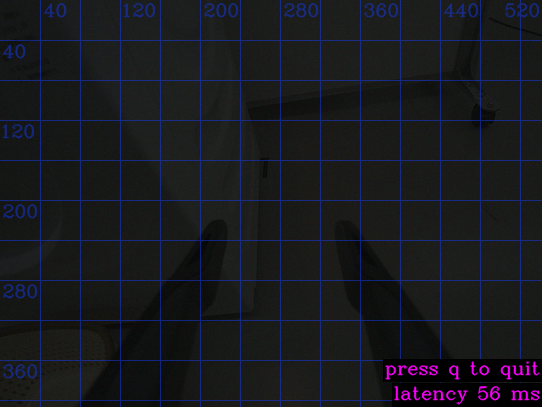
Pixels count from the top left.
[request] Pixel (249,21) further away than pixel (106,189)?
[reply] yep
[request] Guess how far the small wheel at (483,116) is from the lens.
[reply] 25.4 inches
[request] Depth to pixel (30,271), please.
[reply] 12.5 inches
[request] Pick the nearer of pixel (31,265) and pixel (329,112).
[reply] pixel (31,265)
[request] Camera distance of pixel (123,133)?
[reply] 7.4 inches
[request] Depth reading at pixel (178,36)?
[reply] 11.0 inches
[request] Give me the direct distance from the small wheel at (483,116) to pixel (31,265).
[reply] 35.1 inches
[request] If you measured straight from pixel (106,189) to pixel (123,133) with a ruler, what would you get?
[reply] 2.5 inches
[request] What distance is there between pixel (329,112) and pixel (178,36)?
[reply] 24.3 inches
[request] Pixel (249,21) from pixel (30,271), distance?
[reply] 25.6 inches
